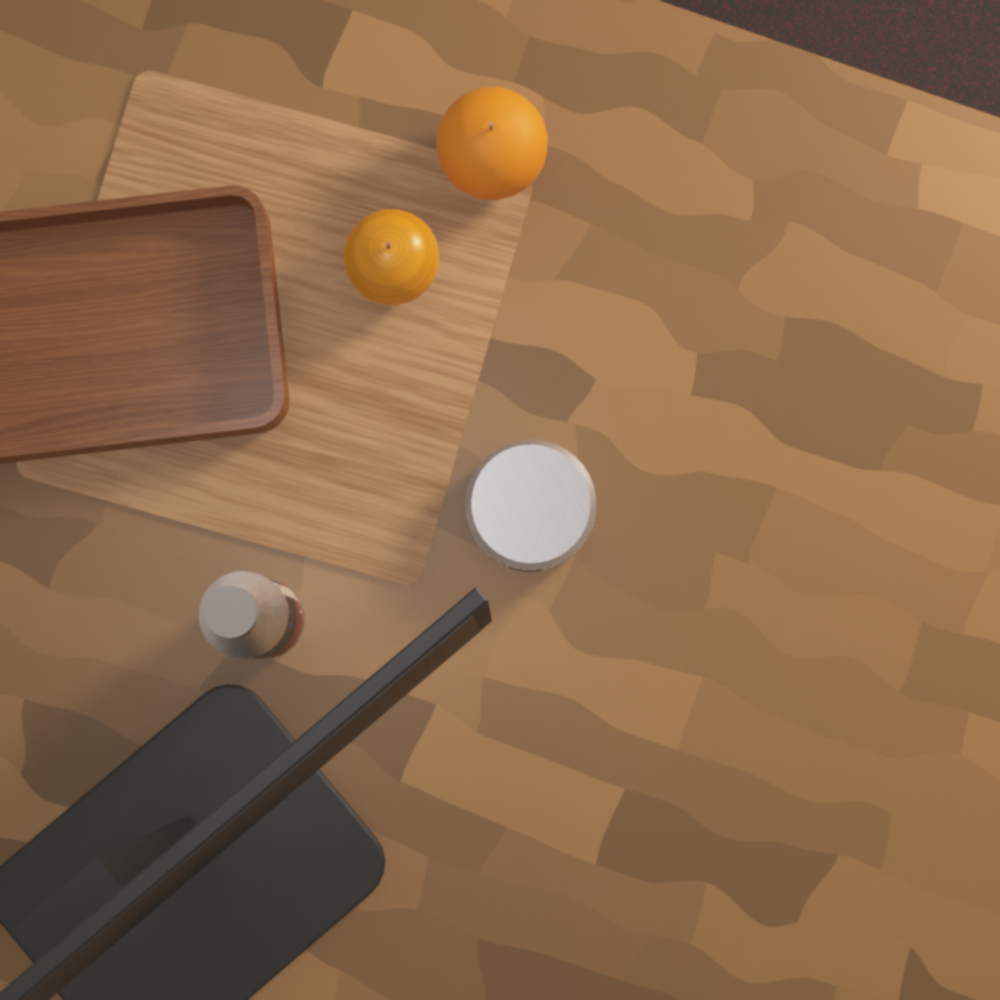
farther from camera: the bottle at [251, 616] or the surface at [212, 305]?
surface at [212, 305]
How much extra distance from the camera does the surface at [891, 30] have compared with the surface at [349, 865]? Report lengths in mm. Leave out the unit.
765
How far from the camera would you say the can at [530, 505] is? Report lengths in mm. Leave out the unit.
1172
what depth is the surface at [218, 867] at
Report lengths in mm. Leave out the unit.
1176
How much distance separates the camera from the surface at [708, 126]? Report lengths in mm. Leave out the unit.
1232
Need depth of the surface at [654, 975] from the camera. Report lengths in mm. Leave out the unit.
1179
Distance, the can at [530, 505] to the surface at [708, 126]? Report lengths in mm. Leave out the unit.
291
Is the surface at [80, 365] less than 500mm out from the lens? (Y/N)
N.
